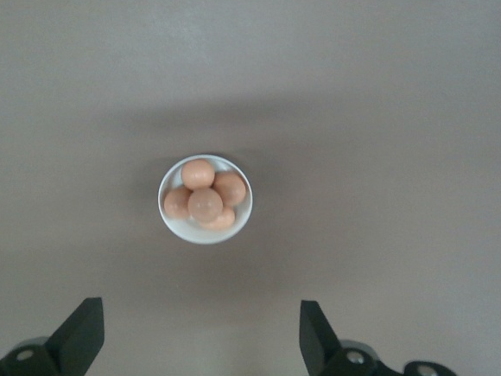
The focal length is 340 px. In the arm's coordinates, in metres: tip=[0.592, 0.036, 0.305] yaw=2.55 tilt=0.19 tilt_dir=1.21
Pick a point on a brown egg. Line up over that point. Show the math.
Brown egg: at (199, 172)
Going straight down, the gripper lands at: (205, 173)
Offset right in the image ~ -0.007 m
Offset up in the image ~ 0.002 m
Image right, in the arm's axes = (cos(yaw), sin(yaw)) = (cos(2.55), sin(2.55)) = (-0.830, 0.558)
Image up, in the arm's axes = (-sin(yaw), cos(yaw)) = (-0.558, -0.830)
Move = offset right * image right + offset up * image up = -0.007 * (-0.830, 0.558) + 0.002 * (-0.558, -0.830) = (0.005, -0.006) m
Goal = tip + move = (0.592, 0.036) + (0.005, -0.006) = (0.597, 0.030) m
Length of the move = sqrt(0.005**2 + (-0.006)**2) = 0.008 m
Already lined up (within 0.02 m)? 0.008 < 0.02, so yes
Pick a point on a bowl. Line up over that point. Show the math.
Bowl: at (187, 228)
Going straight down, the gripper lands at: (205, 173)
Offset right in the image ~ -0.027 m
Offset up in the image ~ -0.078 m
Image right, in the arm's axes = (cos(yaw), sin(yaw)) = (cos(2.55), sin(2.55)) = (-0.830, 0.558)
Image up, in the arm's axes = (-sin(yaw), cos(yaw)) = (-0.558, -0.830)
Move = offset right * image right + offset up * image up = -0.027 * (-0.830, 0.558) + (-0.078) * (-0.558, -0.830) = (0.066, 0.050) m
Goal = tip + move = (0.592, 0.036) + (0.066, 0.050) = (0.658, 0.086) m
Length of the move = sqrt(0.066**2 + 0.050**2) = 0.083 m
Already lined up (within 0.02 m)? 0.083 >= 0.02, so no
